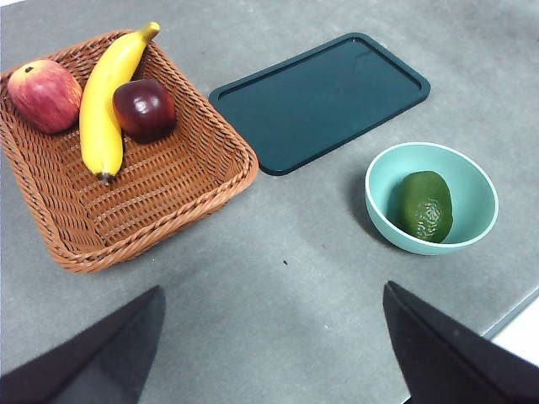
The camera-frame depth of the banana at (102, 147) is 15.5 inches.
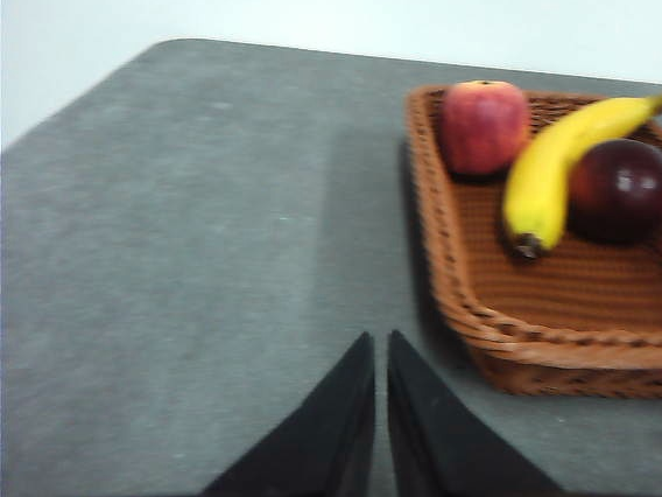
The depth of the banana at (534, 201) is 12.8 inches.
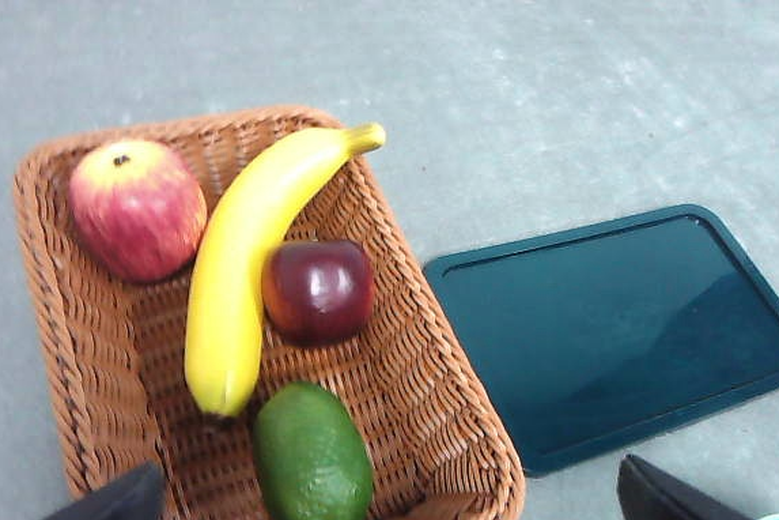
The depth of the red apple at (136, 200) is 12.6 inches.
